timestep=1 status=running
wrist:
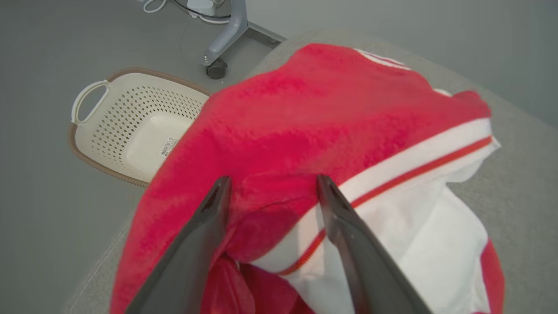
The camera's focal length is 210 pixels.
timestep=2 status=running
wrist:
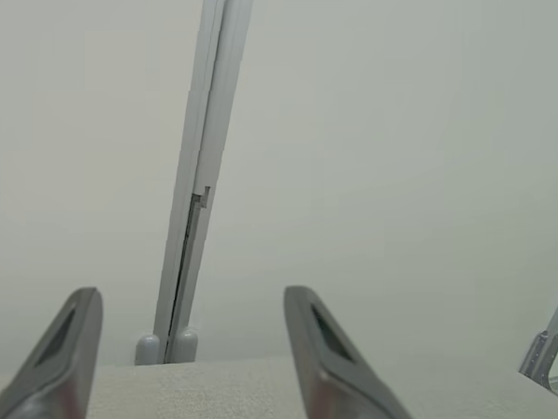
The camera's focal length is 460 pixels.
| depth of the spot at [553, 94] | 0.983 m |
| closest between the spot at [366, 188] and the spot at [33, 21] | the spot at [33, 21] |
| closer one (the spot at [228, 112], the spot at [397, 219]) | the spot at [228, 112] |
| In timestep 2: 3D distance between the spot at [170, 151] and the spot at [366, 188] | 0.372 m |
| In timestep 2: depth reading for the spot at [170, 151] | 0.664 m |
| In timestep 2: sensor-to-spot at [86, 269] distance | 0.643 m |
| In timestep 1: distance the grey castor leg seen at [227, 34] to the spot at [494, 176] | 0.708 m |
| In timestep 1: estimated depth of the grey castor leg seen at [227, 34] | 0.641 m |
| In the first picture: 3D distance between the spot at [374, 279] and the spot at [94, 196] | 0.672 m |
